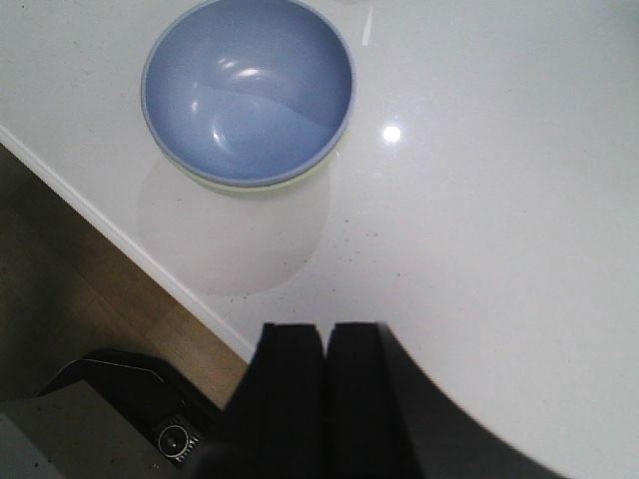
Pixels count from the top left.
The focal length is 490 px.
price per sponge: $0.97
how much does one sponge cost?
$0.97 per sponge

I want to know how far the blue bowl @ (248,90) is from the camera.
approx. 368 mm

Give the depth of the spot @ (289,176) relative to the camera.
approx. 291 mm

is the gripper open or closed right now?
it looks closed, with the two dark fingers pressed together.

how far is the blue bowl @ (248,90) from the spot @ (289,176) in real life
approx. 111 mm

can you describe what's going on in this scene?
a gripper with dark fingers is held over a shiny white tabletop with a bowl sitting near its edge. there are a few small specks on the surface and a bright light reflecting off it. past the table edge you can see the floor and part of some dark equipment with a round metallic fitting.

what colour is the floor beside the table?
the floor is brown.

